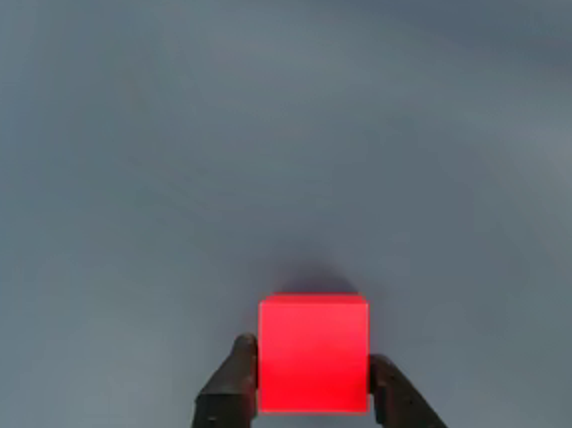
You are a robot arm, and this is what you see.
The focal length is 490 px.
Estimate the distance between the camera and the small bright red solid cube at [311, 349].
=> Roughly 14.0 cm.
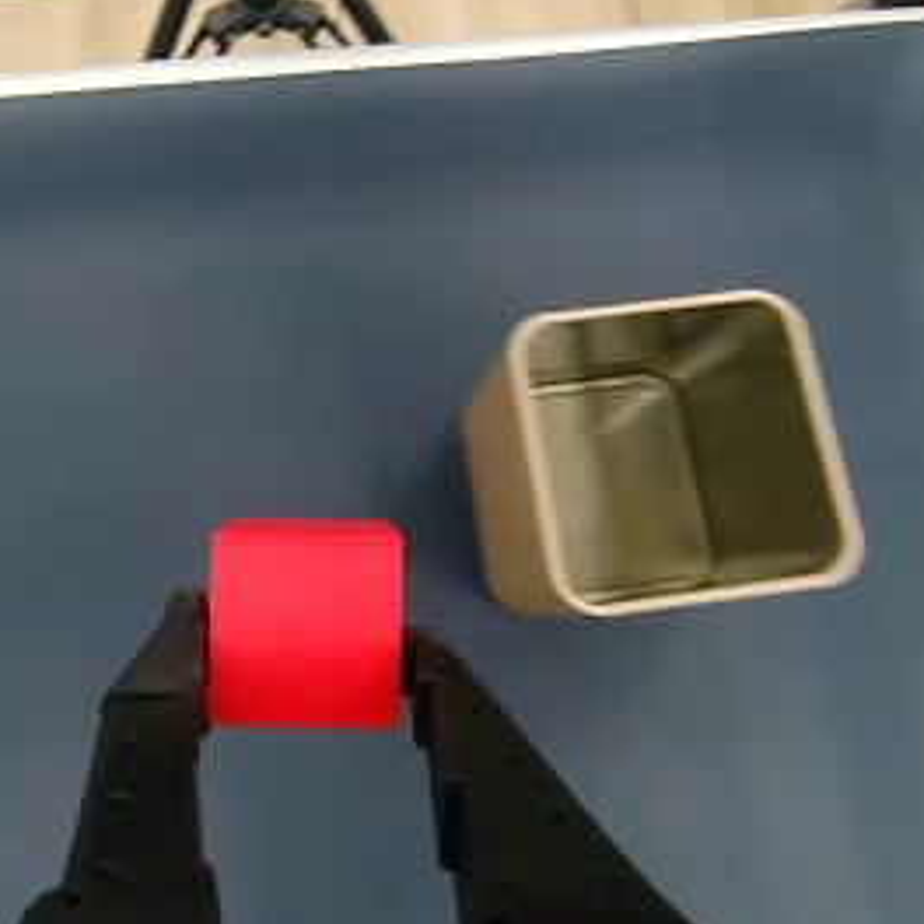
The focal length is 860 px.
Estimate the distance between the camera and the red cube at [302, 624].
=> Roughly 14.0 cm.
